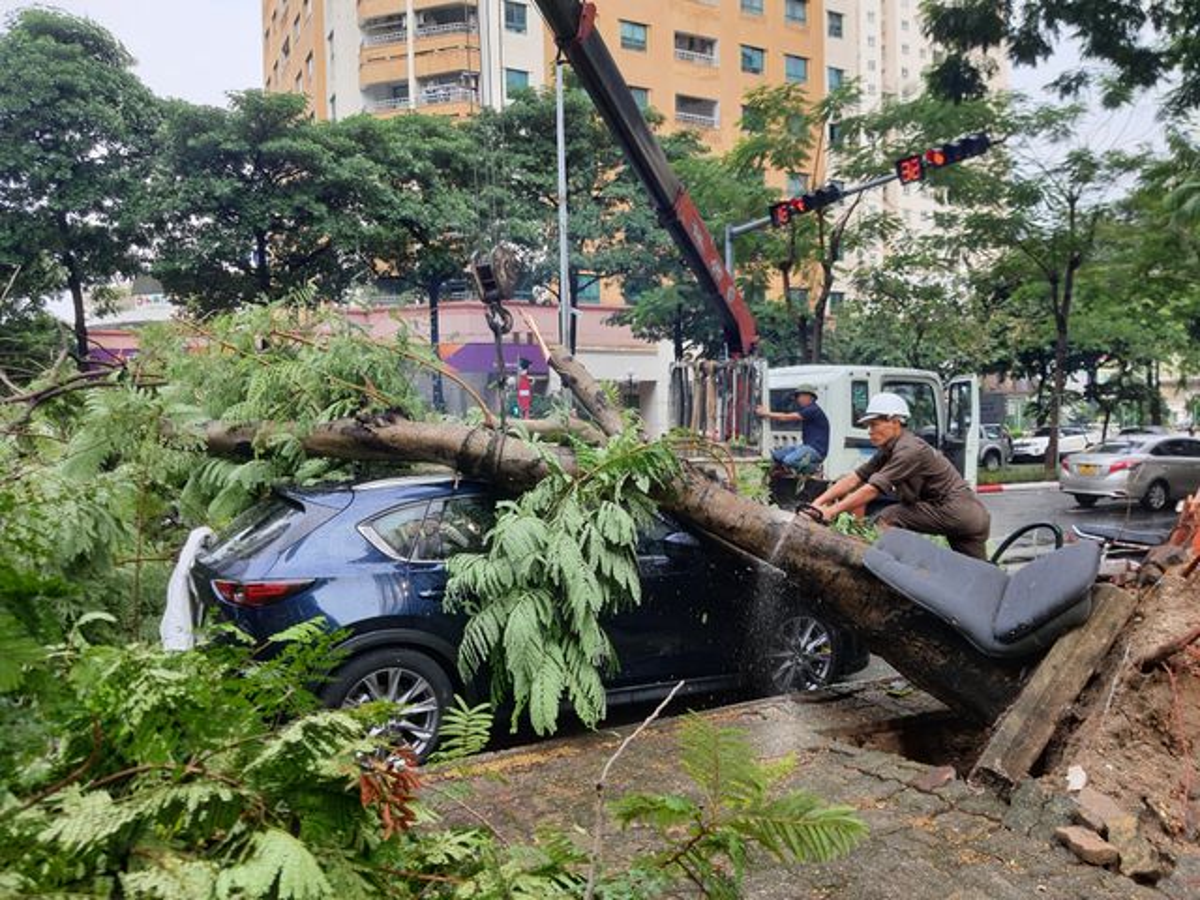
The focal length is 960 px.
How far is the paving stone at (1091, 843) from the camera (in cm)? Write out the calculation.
Edge pixels: (1060, 826), (1113, 866)
Actual size ~ 24.0 cm
Apparent size = sqrt((1113 - 1060)**2 + (866 - 826)**2) = 66 px
Distance from the camera = focal length * actual size / apparent size = 960 * 24.0 / 66 = 349.1 cm
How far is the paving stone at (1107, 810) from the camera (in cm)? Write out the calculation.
Edge pixels: (1081, 790), (1122, 831)
Actual size ~ 22.3 cm
Apparent size = sqrt((1122 - 1081)**2 + (831 - 790)**2) = 58 px
Distance from the camera = focal length * actual size / apparent size = 960 * 22.3 / 58 = 369.1 cm
